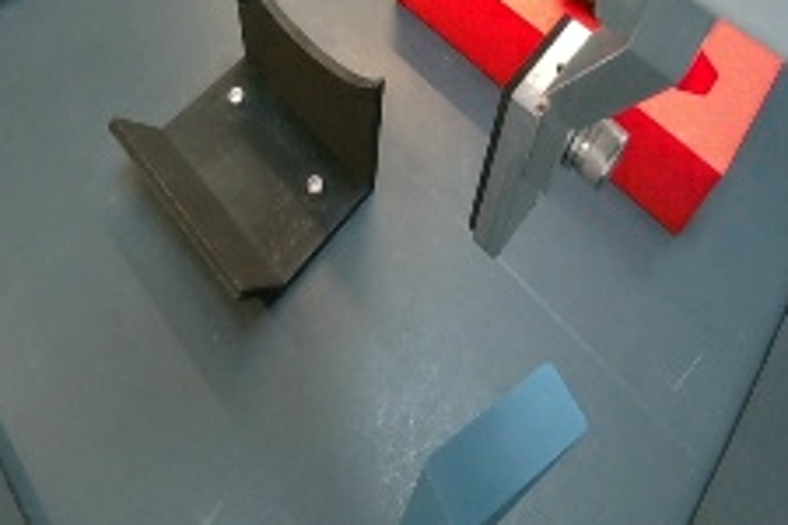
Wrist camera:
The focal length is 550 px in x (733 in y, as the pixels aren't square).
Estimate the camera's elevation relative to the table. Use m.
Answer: ~0.286 meters
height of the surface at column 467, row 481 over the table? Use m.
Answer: ~0.150 meters
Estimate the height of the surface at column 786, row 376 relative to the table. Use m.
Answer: ~0.017 meters
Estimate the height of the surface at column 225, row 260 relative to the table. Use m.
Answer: ~0.034 meters
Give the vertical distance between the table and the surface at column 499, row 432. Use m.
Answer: ~0.150 meters
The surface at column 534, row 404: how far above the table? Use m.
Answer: ~0.150 meters
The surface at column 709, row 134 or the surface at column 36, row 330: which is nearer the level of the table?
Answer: the surface at column 36, row 330
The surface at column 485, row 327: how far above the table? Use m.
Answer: ~0.000 meters
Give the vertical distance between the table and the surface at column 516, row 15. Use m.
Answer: ~0.048 meters
